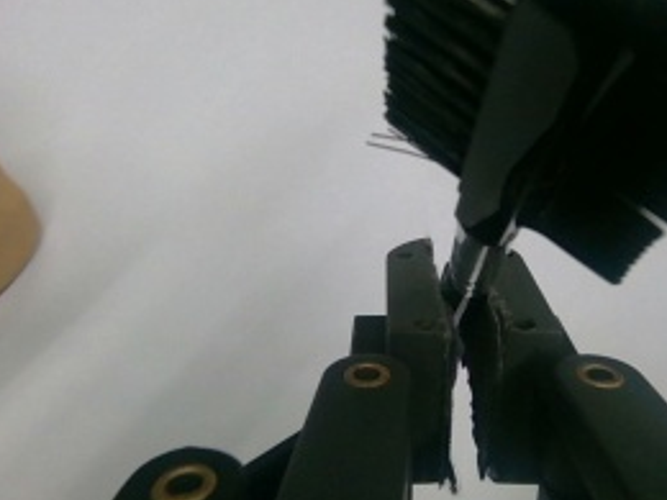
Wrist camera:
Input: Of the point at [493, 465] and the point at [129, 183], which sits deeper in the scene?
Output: The point at [129, 183]
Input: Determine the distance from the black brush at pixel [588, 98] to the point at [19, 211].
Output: 203 millimeters
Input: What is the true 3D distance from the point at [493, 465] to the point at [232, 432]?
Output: 140 millimeters
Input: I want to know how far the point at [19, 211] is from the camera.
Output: 208 millimeters
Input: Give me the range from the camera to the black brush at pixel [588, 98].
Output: 60 millimeters
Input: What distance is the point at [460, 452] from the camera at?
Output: 201 millimeters
